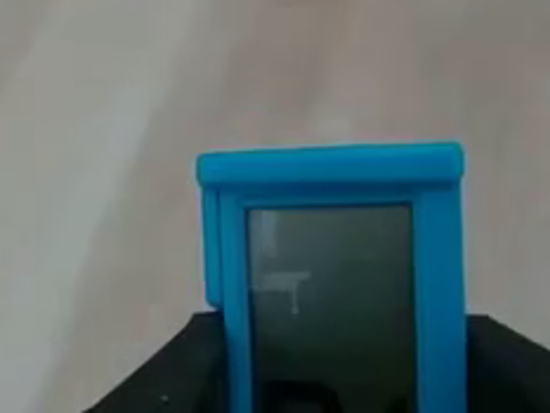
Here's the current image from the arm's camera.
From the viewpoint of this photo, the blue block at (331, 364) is 9.9 centimeters away.
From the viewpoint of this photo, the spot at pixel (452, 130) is 23.9 centimeters away.
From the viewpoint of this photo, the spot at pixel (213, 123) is 23.4 centimeters away.
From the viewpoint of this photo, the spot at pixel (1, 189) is 21.6 centimeters away.
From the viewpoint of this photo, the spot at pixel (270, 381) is 10.0 centimeters away.
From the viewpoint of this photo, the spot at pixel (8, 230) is 21.0 centimeters away.
